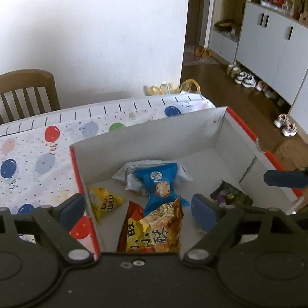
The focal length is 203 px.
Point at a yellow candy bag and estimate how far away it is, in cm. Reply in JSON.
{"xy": [103, 204], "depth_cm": 28.2}
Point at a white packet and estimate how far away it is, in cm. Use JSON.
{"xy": [127, 173], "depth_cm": 30.6}
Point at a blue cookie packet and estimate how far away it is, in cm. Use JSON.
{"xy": [158, 185], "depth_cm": 28.4}
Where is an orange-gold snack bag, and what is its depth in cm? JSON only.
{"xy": [154, 230], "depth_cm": 22.8}
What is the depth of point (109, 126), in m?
0.438
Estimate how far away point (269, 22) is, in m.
1.352
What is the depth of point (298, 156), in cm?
39.5
